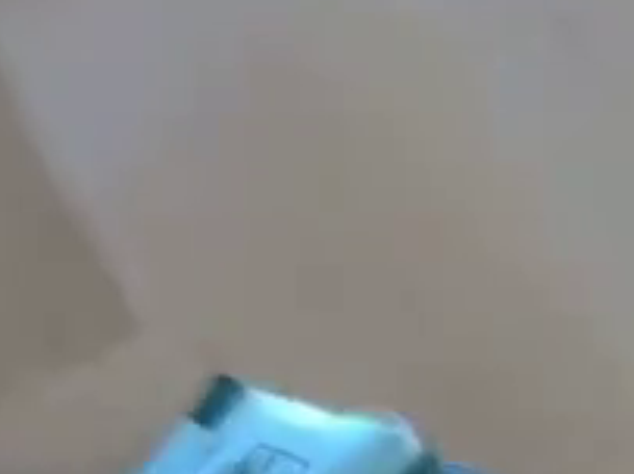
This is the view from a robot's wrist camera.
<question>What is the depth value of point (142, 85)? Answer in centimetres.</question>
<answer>About 11.9 centimetres.</answer>
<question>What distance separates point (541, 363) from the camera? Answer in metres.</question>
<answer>0.120 metres from the camera.</answer>
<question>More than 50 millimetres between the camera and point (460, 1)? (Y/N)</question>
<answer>Y</answer>
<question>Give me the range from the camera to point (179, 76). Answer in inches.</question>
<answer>About 4.8 inches from the camera.</answer>
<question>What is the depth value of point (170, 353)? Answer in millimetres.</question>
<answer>Looks like 110 millimetres.</answer>
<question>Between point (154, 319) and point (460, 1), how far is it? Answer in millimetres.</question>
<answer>It comes to 56 millimetres.</answer>
